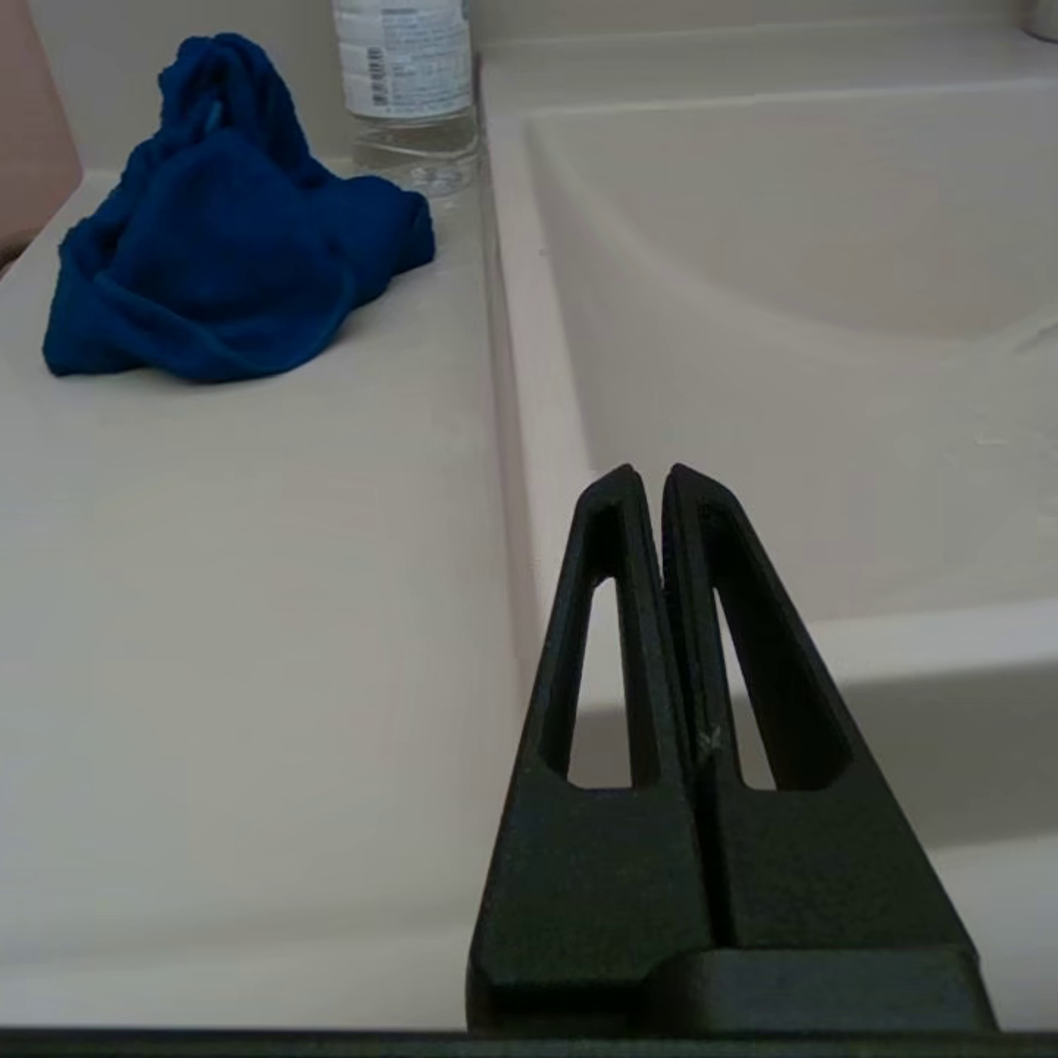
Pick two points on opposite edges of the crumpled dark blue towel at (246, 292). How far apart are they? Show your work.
True span: about 9.3 cm
Opposite edges: (121, 178), (316, 356)
Span in pixels = sqrt((316 - 121)^2 + (356 - 178)^2) = 264 px
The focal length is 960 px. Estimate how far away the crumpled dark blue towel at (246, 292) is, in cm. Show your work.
Distance from the camera = focal length * true span / span in pixels = 960 * 9.3 / 264 = 33.8 cm
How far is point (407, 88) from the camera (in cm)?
45.6
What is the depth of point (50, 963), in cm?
18.8
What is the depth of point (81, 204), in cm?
48.0
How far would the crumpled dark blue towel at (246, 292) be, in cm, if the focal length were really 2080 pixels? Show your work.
Distance from the camera = focal length * true span / span in pixels = 2080 * 9.3 / 264 = 73.3 cm
